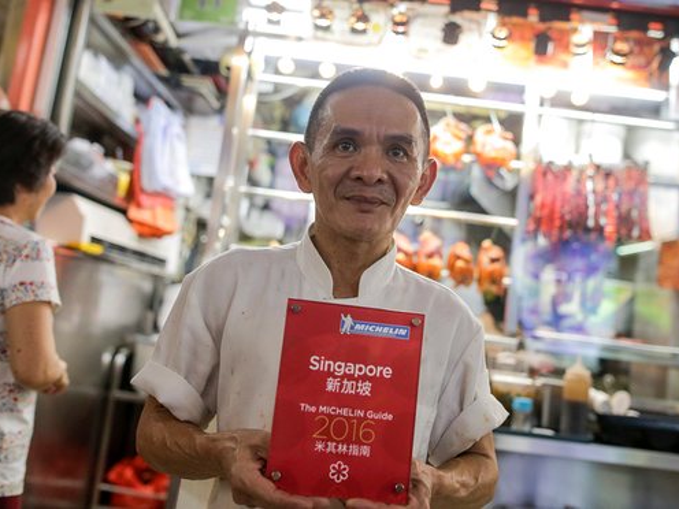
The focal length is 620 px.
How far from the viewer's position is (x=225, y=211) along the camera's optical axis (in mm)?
3753

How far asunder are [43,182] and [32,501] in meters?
2.03

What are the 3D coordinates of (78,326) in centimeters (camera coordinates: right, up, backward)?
(-149, -41, -354)

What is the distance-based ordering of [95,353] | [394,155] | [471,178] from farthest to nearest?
[471,178]
[95,353]
[394,155]

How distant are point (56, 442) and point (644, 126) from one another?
13.8 ft

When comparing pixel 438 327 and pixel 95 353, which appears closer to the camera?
pixel 438 327

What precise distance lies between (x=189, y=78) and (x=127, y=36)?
0.74m

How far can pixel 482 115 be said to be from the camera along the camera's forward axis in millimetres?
4820

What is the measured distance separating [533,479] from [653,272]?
7.14ft

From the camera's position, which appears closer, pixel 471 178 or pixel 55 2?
pixel 55 2

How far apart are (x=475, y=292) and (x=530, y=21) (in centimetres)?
188

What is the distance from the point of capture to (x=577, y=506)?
3151mm

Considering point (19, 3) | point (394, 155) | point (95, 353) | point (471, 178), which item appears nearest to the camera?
point (394, 155)

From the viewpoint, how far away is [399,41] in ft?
12.6

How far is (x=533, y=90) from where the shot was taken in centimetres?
422

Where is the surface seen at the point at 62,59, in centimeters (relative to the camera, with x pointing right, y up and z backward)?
(-155, 109, -346)

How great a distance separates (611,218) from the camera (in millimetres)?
4014

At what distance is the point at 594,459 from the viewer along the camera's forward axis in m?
2.79

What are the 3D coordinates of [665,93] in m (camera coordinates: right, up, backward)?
(2.11, 1.04, -4.07)

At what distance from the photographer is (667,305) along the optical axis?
447 cm

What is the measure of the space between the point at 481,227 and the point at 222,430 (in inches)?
145

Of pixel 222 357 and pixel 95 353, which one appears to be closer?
pixel 222 357

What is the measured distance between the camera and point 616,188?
403cm
